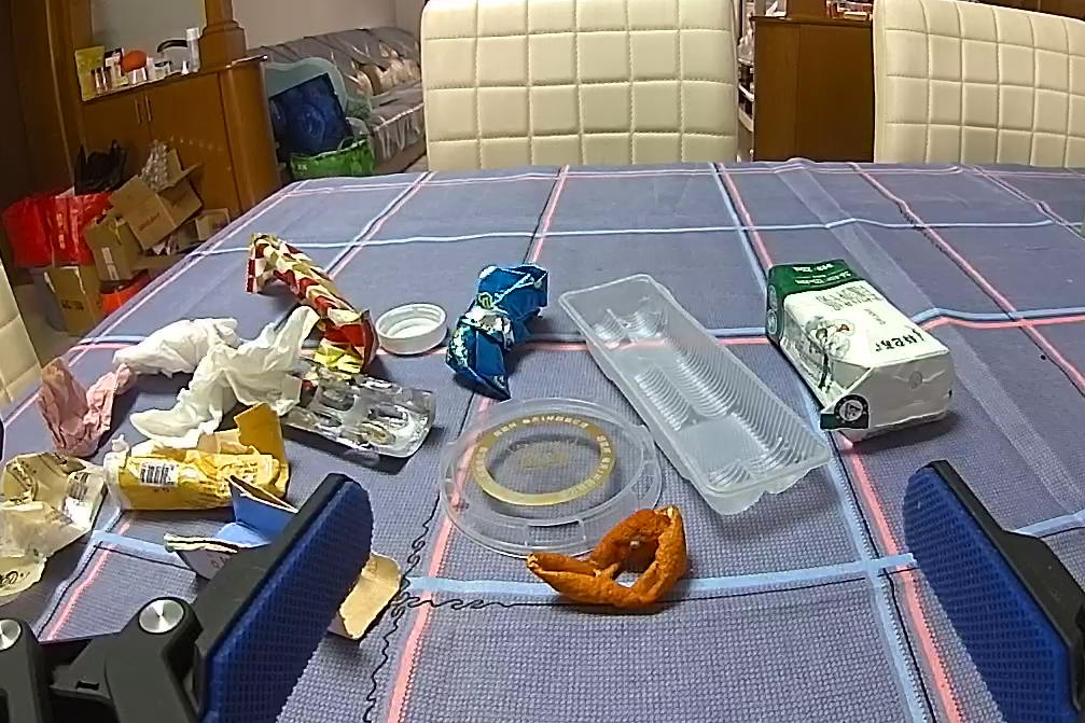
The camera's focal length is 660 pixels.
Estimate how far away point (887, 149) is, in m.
0.85
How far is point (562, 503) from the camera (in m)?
0.24
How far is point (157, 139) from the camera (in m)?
1.99
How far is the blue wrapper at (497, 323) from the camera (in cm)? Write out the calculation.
True size: about 3.4 cm
Endpoints: (465, 311), (527, 336)
Size in the image = sqrt((527 - 465)^2 + (336 - 311)^2) = 67 px
Distance = focal length * true size / size in the image = 660 * 3.4 / 67 = 33.5 cm
